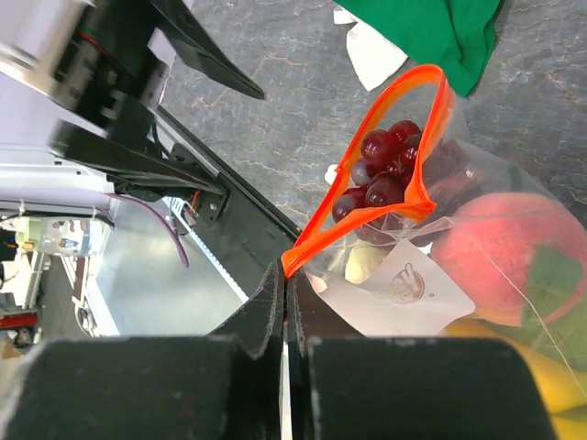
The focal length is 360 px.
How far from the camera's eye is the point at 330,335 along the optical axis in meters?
0.077

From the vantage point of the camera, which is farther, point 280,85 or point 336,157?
point 280,85

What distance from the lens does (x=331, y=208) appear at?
220 millimetres

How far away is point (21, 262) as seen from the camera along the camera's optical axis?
1226 mm

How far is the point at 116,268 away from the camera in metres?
0.836

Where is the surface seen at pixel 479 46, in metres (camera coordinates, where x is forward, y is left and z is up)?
(0.325, -0.172, 0.160)

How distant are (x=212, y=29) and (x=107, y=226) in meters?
0.532

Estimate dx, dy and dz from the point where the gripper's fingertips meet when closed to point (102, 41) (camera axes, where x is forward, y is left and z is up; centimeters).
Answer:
(7.1, 11.6, 13.2)

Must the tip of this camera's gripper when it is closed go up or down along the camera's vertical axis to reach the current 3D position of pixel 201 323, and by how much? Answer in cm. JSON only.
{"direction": "down", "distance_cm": 15.0}

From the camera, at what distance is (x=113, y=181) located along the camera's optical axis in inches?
19.95

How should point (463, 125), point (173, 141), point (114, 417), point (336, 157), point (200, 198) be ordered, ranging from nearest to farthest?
point (114, 417) < point (463, 125) < point (336, 157) < point (200, 198) < point (173, 141)

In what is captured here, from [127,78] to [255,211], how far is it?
294 mm

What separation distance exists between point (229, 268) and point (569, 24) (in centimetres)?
47.8

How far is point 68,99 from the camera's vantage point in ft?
0.730

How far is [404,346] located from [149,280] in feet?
2.503

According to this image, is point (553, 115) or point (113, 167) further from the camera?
point (553, 115)

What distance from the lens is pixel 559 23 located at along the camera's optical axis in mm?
294

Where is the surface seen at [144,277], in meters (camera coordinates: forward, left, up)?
(0.743, 0.306, -0.117)

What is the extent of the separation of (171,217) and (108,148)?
1.512 ft

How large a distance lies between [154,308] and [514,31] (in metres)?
0.699

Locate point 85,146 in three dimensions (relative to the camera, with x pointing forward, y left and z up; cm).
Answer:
(22.2, 12.9, 4.7)

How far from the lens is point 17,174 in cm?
46.7

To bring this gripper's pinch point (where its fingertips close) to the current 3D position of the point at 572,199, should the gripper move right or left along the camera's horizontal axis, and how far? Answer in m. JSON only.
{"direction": "right", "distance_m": 0.224}

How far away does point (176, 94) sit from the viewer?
70.4 centimetres

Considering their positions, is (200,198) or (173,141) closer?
(200,198)

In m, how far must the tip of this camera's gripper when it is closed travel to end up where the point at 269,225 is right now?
0.359

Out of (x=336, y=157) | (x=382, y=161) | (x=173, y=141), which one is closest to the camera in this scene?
(x=382, y=161)
